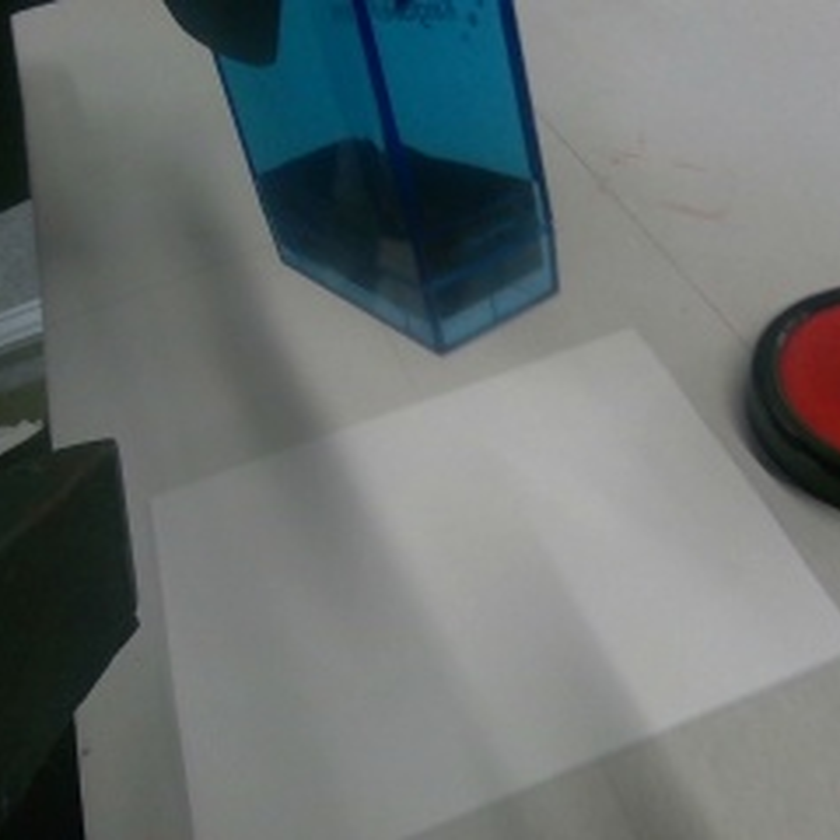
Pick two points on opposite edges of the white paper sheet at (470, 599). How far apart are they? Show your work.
Physical size ~ 14.8 cm
Edges: (177, 703), (758, 498)
Apparent size = sqrt((758 - 177)**2 + (703 - 498)**2) = 616 px
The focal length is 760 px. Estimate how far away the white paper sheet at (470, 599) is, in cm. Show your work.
Depth = focal length * physical size / apparent size = 760 * 14.8 / 616 = 18.3 cm
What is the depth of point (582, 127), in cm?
28.5
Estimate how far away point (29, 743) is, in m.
0.069
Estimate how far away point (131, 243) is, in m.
0.280
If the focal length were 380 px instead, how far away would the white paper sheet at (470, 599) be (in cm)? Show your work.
Depth = focal length * physical size / apparent size = 380 * 14.8 / 616 = 9.1 cm
